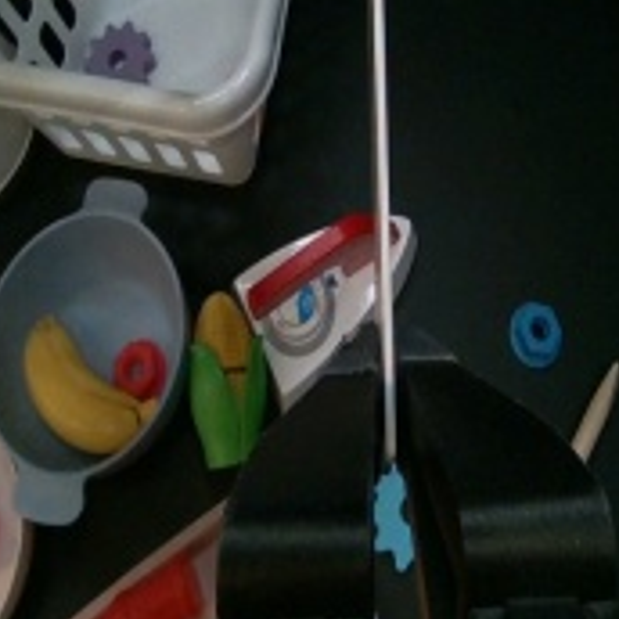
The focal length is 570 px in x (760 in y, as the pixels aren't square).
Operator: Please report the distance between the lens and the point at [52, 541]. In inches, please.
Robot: Close to 12.8 inches.
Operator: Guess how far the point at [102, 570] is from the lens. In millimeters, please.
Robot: 317 millimeters or so.
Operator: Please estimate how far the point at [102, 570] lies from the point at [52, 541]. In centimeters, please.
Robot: About 3.2 centimeters apart.
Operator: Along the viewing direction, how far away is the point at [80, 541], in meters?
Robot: Estimated at 0.323 meters.
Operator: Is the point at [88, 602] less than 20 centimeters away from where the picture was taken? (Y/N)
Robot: N
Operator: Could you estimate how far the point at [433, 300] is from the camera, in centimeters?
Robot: 34.0 centimeters, roughly.
